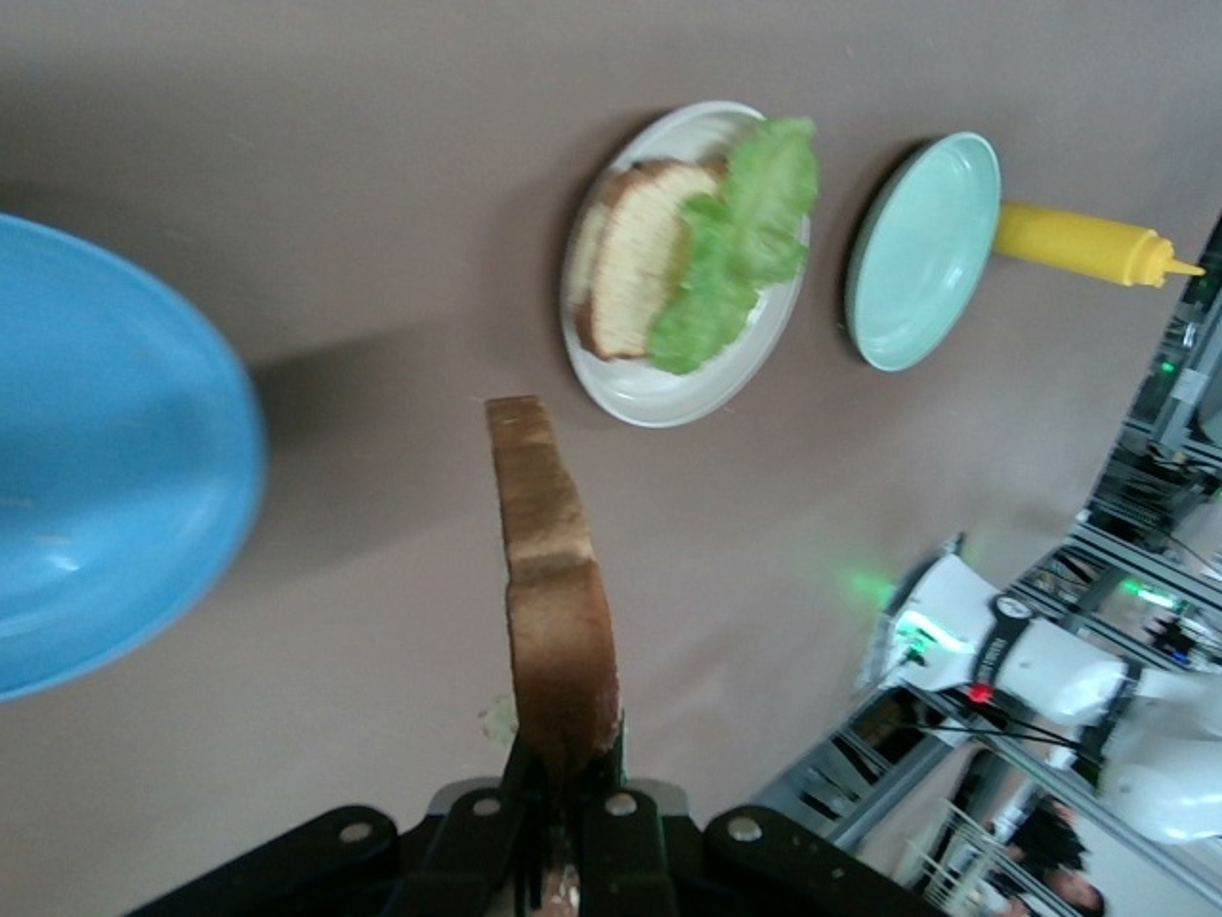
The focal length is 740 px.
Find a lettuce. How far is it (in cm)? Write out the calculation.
Position in the image: (745, 249)
Edges: (649, 337), (814, 157)
Span in pixels = sqrt((814 - 649)**2 + (337 - 157)**2) = 244 px
Actual span ~ 14.6 cm
Depth = focal length * actual span / span in pixels = 740 * 14.6 / 244 = 44.3 cm
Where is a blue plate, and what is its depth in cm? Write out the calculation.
Position in the image: (927, 234)
Edges: (871, 362), (974, 134)
Span in pixels = sqrt((974 - 871)**2 + (362 - 134)**2) = 250 px
Actual span ~ 20.0 cm
Depth = focal length * actual span / span in pixels = 740 * 20.0 / 250 = 59.2 cm
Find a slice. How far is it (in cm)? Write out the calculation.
Position in the image: (631, 258)
Edges: (591, 349), (666, 161)
Span in pixels = sqrt((666 - 591)**2 + (349 - 161)**2) = 202 px
Actual span ~ 10.6 cm
Depth = focal length * actual span / span in pixels = 740 * 10.6 / 202 = 38.8 cm
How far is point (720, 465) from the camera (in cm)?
61.5
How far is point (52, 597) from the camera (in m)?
0.32
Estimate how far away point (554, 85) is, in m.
0.37
